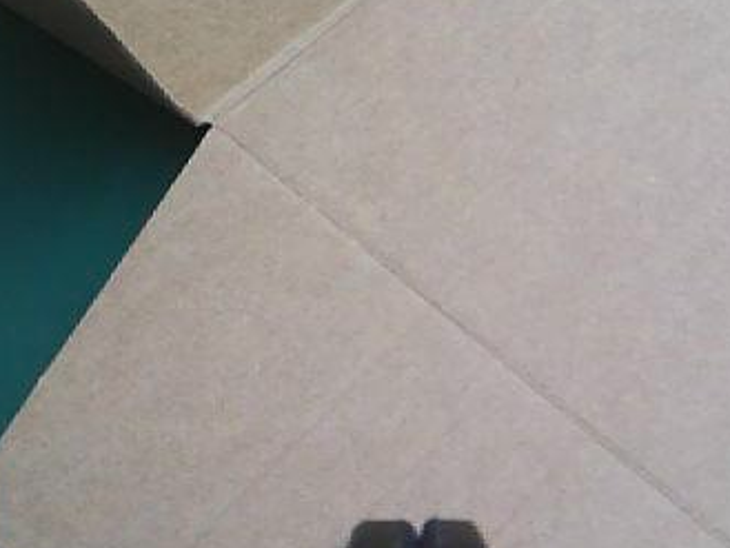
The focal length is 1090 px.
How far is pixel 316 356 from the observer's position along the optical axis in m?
0.249

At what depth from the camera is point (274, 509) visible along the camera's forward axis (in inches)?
9.11

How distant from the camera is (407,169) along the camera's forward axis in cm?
27.5

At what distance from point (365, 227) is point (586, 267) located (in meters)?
0.054

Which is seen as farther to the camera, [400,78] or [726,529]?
[400,78]

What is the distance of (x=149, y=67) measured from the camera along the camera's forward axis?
0.299 metres

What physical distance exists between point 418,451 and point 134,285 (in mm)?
80

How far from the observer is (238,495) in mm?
234

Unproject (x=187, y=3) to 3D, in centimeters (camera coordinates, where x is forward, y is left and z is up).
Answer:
(31.0, 4.9, 7.5)

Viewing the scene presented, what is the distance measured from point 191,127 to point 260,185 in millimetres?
29

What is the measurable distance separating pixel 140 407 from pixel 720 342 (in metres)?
0.131

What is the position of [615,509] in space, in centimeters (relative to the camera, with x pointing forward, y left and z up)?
(22.7, -5.3, -4.9)

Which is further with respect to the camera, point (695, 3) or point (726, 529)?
point (695, 3)

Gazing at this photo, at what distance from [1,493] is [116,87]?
0.116 metres

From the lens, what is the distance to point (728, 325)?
24.8cm

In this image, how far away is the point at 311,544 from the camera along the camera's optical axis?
0.745ft

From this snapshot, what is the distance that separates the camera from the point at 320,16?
0.996 feet

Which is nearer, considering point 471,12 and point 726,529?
point 726,529

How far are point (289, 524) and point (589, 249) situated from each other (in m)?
0.096

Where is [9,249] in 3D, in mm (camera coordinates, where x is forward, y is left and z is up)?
(274, 87, 6)

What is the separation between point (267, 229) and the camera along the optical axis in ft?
0.880
